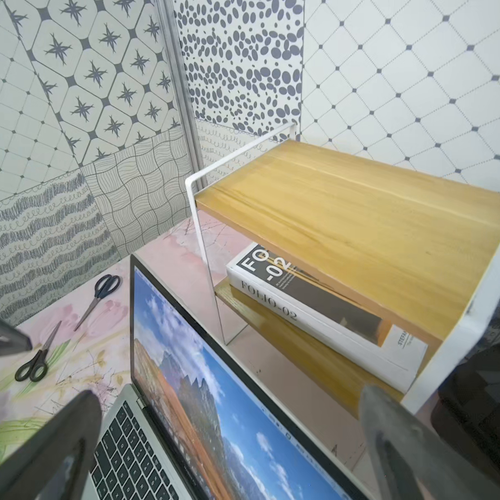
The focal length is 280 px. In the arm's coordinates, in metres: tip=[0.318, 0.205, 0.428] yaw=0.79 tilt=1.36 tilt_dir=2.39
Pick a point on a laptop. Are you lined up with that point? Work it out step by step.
Laptop: at (198, 436)
Spot straight below the gripper: (242, 479)
Offset right in the picture ≈ -0.050 m
Offset up in the picture ≈ 0.065 m
Picture right, in the arm's axes = (cos(yaw), sin(yaw)) = (cos(0.79), sin(0.79)) = (0.704, 0.710)
Picture up, in the arm's axes = (-sin(yaw), cos(yaw)) = (-0.710, 0.704)
Move = offset right * picture right + offset up * picture up = -0.050 * (0.704, 0.710) + 0.065 * (-0.710, 0.704) = (-0.081, 0.010) m
Target = tip + move = (0.318, 0.205) + (-0.081, 0.010) = (0.237, 0.215) m
Distance to move = sqrt((-0.081)^2 + 0.010^2) = 0.082 m
Lined up (within 0.02 m)? 0.082 >= 0.02, so no
